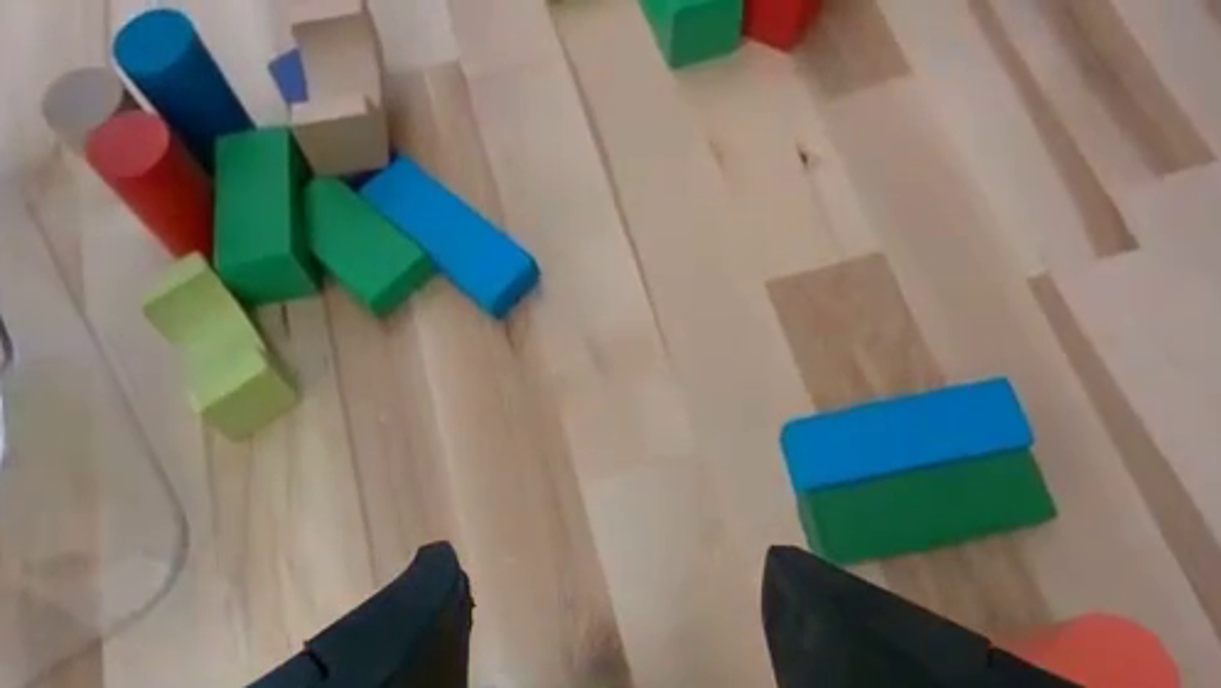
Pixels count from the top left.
Would someone who claims the pale unpainted wooden block at pixel (342,124) lies right of the image centre be mistaken? yes
Nudging the red cylinder at pixel (138,158) so it sits further from the image's vertical centre line means moving it which way, left or right? left
If a tape measure were stretched from the red cylinder at pixel (138,158) to the pale unpainted wooden block at pixel (342,124), which way would it unroll in the image, left or right? right
